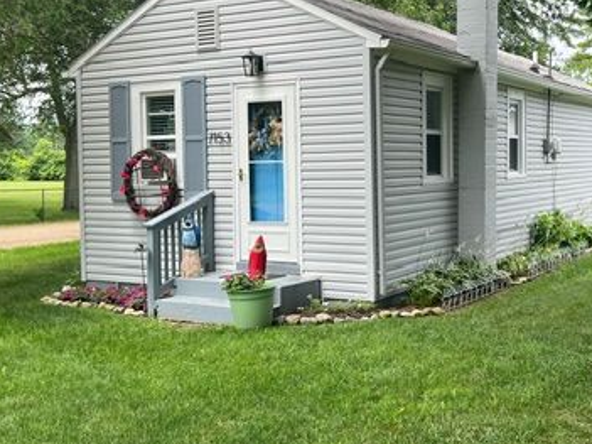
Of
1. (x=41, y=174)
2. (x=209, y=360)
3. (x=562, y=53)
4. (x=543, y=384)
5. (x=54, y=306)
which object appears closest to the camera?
(x=543, y=384)

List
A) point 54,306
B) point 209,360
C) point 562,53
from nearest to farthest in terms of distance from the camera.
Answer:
point 209,360 → point 54,306 → point 562,53

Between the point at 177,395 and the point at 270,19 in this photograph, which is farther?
the point at 270,19

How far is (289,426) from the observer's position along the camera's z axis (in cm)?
469

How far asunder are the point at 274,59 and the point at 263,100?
0.45 metres

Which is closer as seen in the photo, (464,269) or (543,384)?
(543,384)

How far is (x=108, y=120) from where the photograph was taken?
401 inches

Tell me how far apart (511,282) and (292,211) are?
9.68 feet

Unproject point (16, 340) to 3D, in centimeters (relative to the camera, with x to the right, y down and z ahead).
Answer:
(-241, 102, 750)

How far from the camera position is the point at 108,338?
7.48m

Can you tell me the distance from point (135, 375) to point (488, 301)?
4.18 metres

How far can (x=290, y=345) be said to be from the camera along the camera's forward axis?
684 cm

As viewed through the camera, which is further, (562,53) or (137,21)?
(562,53)

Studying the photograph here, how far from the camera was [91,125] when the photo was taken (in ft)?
34.0

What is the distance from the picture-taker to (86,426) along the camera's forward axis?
4881 mm

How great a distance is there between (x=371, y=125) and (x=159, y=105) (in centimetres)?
291

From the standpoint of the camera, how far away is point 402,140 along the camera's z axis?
29.0 feet

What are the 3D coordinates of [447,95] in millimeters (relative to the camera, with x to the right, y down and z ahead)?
(1821, -1518, 9887)

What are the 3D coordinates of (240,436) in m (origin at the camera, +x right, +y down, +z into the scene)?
(-0.29, 1.14, 4.53)

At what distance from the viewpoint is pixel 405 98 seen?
29.2 ft

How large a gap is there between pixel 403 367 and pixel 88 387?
2.15 meters

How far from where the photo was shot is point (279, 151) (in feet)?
29.4

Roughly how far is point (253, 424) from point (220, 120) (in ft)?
16.5
